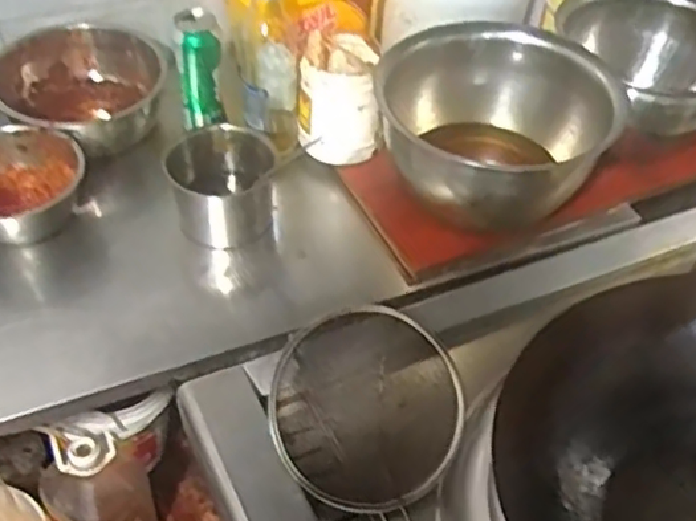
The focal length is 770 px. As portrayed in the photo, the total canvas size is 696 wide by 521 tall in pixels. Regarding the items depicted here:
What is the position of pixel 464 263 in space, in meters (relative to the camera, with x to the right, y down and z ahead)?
(0.145, 0.007, 0.974)

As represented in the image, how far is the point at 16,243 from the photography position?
0.990 meters

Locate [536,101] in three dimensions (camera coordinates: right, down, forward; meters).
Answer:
(0.237, -0.195, 1.018)

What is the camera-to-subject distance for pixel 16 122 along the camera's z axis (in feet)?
3.392

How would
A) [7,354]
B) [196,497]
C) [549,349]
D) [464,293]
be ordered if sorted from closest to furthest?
[549,349] → [7,354] → [464,293] → [196,497]

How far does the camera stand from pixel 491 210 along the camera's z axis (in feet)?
3.053

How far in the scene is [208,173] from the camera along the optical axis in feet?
3.466

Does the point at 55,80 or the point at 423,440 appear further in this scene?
the point at 55,80

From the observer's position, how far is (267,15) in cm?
106.4

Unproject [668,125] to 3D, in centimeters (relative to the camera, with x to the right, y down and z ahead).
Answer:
(41.8, -17.0, 104.9)

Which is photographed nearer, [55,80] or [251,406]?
[251,406]

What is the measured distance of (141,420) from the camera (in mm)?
1320

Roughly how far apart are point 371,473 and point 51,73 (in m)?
0.840

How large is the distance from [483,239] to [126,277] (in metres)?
0.451

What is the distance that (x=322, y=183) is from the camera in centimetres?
109.8

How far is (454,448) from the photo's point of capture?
2.702 ft

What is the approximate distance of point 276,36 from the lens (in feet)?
3.564

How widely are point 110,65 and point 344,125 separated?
1.416ft

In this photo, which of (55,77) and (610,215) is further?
(55,77)

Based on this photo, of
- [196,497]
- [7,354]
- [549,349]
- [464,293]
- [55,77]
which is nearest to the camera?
[549,349]

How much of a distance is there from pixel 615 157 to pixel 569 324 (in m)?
0.411

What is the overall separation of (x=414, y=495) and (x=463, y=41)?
1.935 feet

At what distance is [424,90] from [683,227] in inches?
16.13
